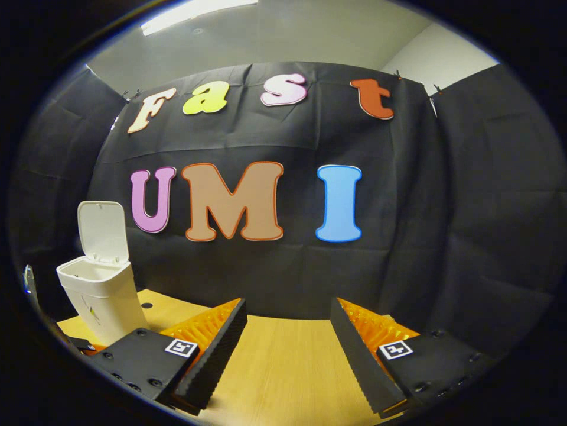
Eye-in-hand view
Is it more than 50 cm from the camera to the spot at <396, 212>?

Yes

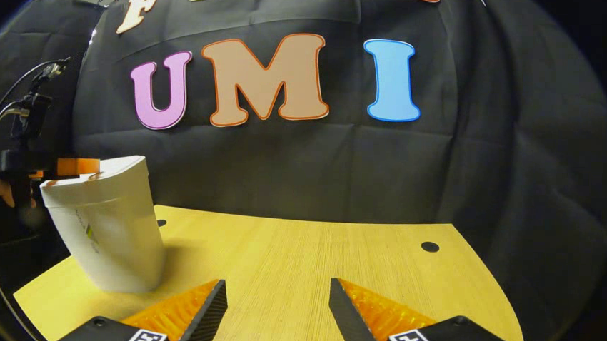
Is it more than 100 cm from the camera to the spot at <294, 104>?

No

